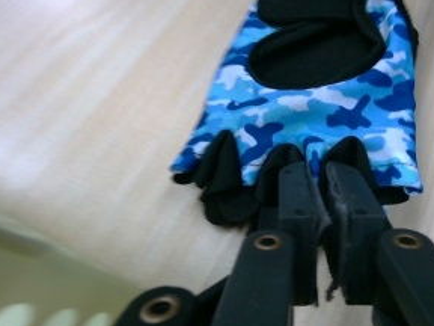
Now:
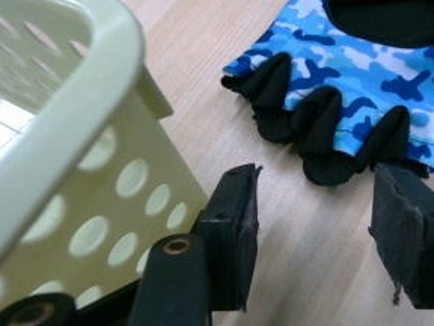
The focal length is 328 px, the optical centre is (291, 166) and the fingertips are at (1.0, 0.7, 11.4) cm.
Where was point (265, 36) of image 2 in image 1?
[202, 121]
